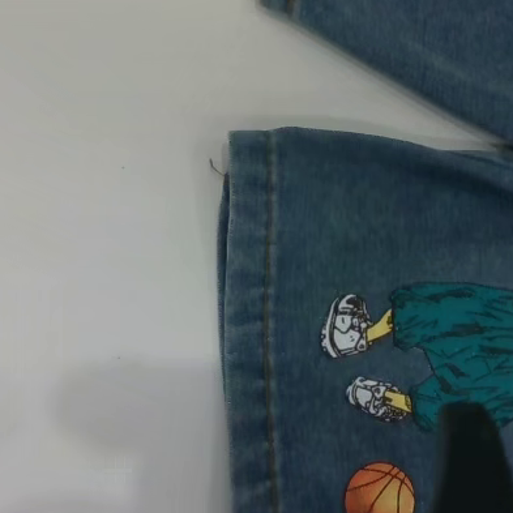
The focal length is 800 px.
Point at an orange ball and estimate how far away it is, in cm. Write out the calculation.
Pixel: (379, 500)
Opposite edges: (345, 500), (414, 500)
Size in the image = 414 - 345 = 69 px
Physical size ≈ 2.7 cm
Depth = focal length × physical size / size in the image = 800 × 2.7 / 69 = 31.3 cm
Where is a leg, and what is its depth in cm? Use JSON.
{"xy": [484, 347], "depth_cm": 32.3}
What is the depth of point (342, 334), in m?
0.312
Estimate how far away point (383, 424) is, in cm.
30.7
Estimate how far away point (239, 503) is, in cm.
29.0
